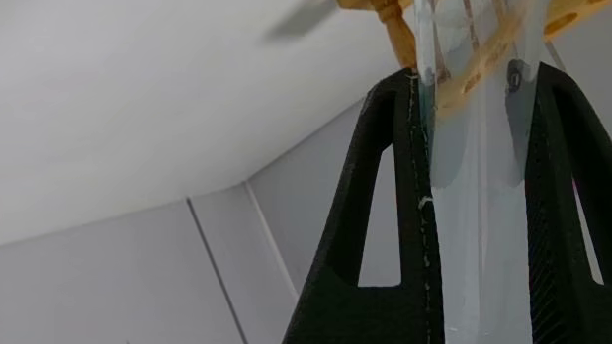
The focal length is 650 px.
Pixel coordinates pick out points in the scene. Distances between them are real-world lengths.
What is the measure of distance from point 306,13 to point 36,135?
17.4 cm

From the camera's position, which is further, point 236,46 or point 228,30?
point 236,46

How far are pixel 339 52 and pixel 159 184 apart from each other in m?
0.243

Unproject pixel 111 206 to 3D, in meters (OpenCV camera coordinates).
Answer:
(-0.175, 0.029, 0.638)

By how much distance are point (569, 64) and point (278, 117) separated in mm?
257

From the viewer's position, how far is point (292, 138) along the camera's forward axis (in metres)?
0.694

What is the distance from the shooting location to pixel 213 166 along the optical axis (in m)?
0.658

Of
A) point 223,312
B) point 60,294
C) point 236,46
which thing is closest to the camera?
point 236,46

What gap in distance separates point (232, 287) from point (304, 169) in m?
0.145

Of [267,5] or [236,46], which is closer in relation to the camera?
[267,5]

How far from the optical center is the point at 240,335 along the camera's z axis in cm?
70.3

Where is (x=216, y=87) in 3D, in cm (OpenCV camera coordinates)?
(-5.9, -5.8, 45.2)

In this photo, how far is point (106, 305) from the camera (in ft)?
2.093

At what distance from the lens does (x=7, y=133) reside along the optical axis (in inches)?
15.37

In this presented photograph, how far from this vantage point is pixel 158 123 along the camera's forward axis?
1.565 feet

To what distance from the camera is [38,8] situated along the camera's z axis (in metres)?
0.279

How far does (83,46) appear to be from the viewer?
325 mm

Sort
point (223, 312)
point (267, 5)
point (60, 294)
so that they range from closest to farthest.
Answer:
point (267, 5) → point (60, 294) → point (223, 312)

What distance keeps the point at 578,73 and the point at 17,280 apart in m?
0.502

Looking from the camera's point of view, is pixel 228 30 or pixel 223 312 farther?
pixel 223 312

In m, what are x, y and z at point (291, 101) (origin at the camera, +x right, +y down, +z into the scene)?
(-0.011, -0.061, 0.556)

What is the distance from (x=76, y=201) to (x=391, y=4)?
33.9cm

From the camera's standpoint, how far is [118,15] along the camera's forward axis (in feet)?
1.020
